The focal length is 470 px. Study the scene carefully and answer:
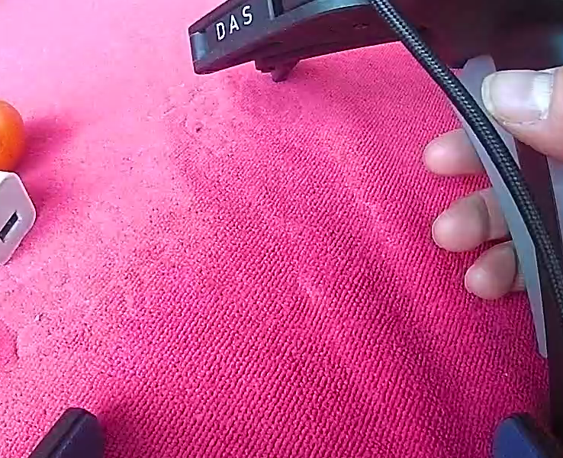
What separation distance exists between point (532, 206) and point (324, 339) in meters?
0.068

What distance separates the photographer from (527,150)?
89 millimetres

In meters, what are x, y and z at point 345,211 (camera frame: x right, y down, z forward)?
(0.021, -0.006, 0.158)

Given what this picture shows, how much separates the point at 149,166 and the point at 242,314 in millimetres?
78

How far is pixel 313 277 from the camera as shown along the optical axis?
0.140 metres

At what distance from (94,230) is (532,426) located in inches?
5.74

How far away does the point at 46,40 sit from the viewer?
278 millimetres

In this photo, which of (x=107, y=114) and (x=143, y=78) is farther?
(x=143, y=78)

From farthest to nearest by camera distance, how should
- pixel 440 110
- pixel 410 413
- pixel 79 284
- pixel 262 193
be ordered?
pixel 440 110
pixel 262 193
pixel 79 284
pixel 410 413

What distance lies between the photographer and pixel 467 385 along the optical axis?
115mm

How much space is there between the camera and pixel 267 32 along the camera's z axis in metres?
0.122

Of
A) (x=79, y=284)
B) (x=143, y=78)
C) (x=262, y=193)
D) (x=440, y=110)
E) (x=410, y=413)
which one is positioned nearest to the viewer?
(x=410, y=413)

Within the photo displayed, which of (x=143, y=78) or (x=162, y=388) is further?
(x=143, y=78)

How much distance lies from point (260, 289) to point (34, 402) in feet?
0.244

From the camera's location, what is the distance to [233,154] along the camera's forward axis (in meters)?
0.180

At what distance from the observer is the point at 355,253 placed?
0.478ft

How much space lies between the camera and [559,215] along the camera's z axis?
0.083 metres

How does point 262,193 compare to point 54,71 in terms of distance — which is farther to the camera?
point 54,71

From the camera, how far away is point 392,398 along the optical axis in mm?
113

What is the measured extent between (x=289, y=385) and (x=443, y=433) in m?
0.042

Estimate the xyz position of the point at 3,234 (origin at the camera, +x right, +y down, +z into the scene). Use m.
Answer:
(-0.097, -0.001, 0.144)

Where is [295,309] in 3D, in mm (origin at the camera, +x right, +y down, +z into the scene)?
(4, 23, 132)

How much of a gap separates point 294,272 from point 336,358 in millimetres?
31
